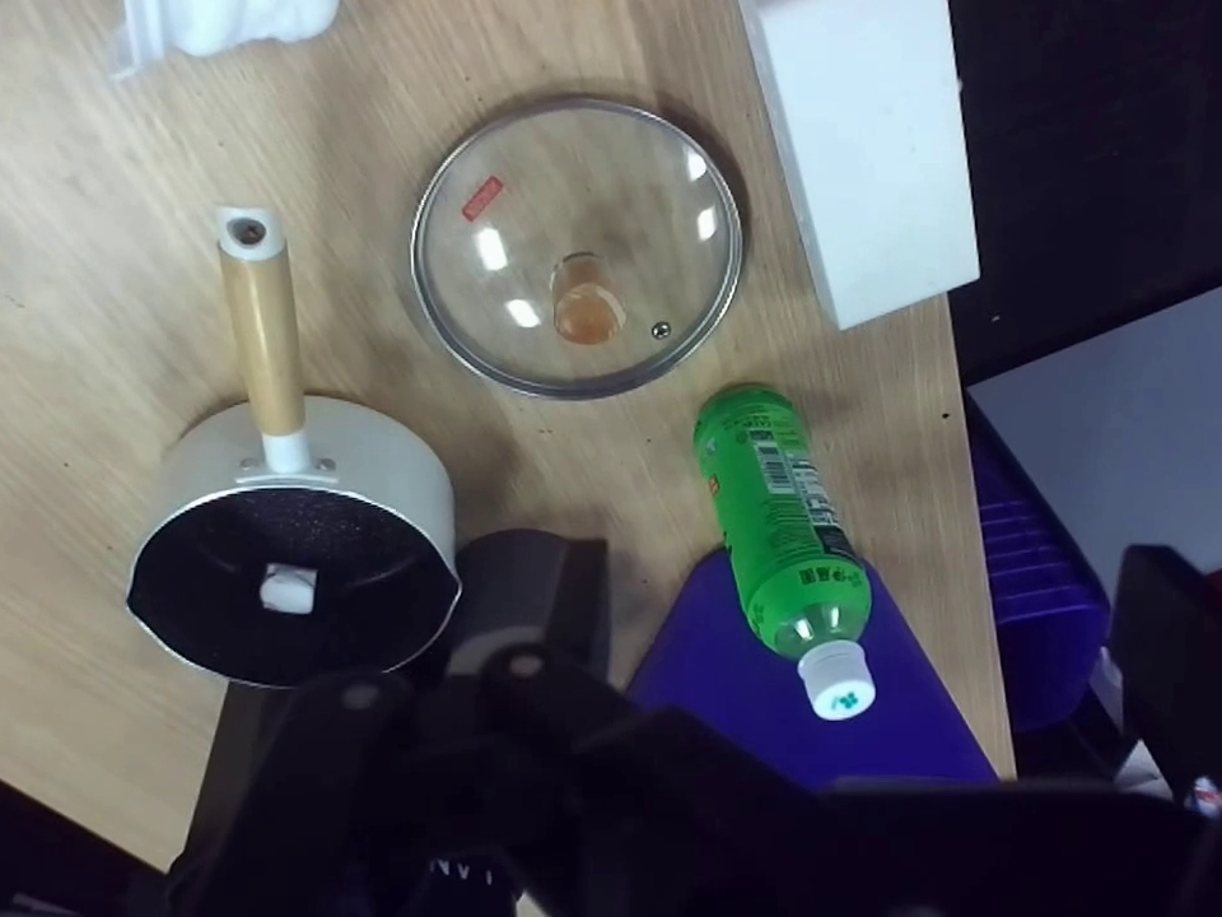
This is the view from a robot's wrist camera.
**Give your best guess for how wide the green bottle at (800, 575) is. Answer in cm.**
5.9 cm

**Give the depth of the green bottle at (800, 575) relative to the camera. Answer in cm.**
45.1 cm

